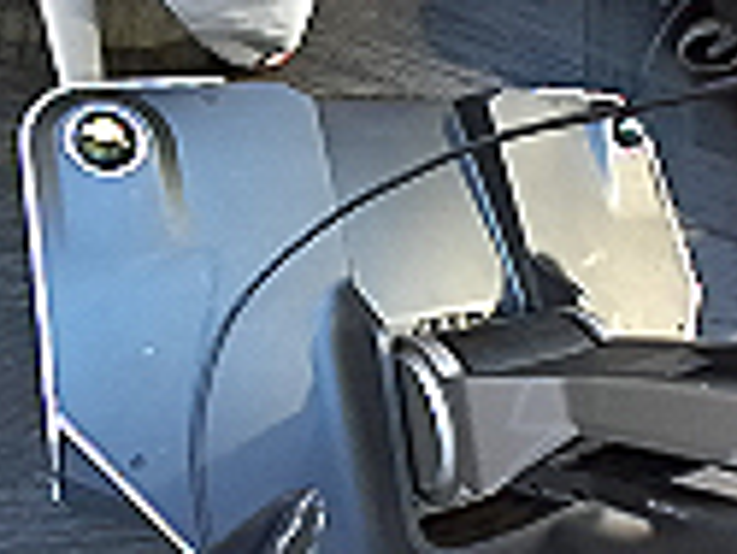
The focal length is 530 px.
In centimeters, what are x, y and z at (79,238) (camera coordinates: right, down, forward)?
(-20.3, -2.7, 37.7)

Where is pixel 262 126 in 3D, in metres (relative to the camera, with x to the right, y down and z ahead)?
(-0.089, -0.127, 0.452)

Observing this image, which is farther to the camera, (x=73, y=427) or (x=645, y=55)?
(x=645, y=55)

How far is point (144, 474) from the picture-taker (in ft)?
1.162

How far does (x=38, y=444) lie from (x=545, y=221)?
0.596 meters

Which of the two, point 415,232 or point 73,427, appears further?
point 415,232

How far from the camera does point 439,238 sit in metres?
0.522

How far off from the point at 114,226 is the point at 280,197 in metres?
0.126

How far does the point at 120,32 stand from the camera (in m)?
0.676

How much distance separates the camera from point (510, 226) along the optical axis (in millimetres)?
538

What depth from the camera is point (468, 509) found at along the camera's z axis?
455 mm

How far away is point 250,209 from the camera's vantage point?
1.408 ft

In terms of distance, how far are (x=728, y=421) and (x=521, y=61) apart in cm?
86.1

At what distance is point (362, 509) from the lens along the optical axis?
0.394m

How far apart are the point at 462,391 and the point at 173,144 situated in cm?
28.9

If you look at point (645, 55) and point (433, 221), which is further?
point (645, 55)

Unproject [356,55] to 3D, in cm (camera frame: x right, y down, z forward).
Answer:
(-1.7, -33.2, 80.3)

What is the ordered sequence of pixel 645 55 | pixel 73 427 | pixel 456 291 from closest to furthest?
1. pixel 73 427
2. pixel 456 291
3. pixel 645 55

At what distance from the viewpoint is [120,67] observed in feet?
2.204

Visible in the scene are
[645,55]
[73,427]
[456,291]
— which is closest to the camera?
[73,427]

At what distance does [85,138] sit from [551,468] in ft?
1.246

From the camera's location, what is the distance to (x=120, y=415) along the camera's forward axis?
0.358m

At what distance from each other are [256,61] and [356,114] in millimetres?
234
